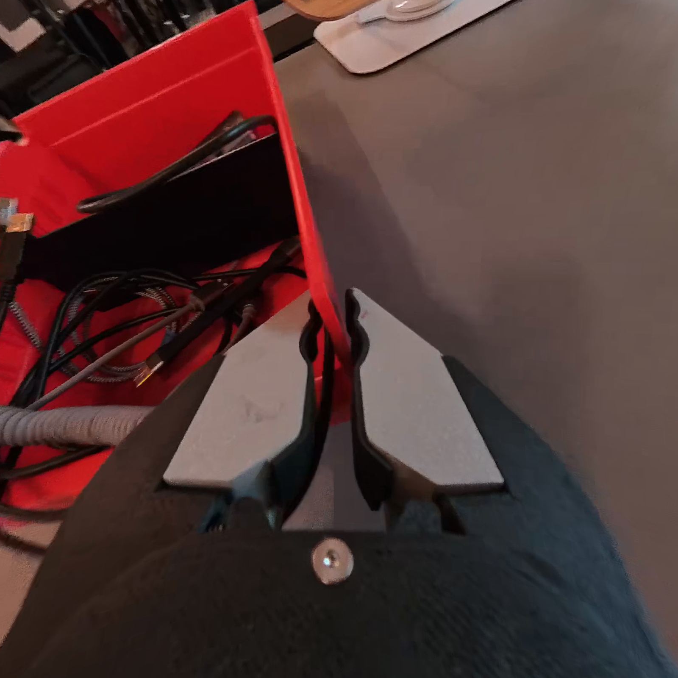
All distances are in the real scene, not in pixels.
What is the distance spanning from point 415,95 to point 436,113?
0.039 meters

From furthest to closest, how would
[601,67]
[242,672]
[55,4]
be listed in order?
[55,4] → [601,67] → [242,672]

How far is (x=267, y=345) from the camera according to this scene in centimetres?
9.8

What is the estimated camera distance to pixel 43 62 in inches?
56.79

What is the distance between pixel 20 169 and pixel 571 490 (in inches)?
13.94

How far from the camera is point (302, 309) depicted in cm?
11.4

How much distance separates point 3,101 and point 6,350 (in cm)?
224.9

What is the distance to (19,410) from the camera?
0.552 feet

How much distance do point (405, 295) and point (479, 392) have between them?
0.136m

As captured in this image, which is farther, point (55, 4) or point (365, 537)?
point (55, 4)

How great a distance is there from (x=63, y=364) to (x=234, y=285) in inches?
4.35

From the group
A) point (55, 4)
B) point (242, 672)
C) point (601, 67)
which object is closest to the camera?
point (242, 672)

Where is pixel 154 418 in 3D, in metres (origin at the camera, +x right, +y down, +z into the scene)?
(-0.041, 0.017, 0.077)

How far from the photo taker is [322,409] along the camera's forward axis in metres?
0.127

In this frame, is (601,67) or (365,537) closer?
(365,537)

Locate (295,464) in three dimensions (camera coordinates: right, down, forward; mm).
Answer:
(-9, 26, 72)

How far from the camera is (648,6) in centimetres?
26.7

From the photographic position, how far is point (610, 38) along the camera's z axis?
26.4cm

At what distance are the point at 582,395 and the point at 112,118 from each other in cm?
36.8

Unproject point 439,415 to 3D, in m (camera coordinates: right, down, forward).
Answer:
(0.023, 0.017, 0.079)

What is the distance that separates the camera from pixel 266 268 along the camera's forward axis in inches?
8.70

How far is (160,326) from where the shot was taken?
0.710 feet

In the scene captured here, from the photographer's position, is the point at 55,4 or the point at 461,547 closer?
the point at 461,547
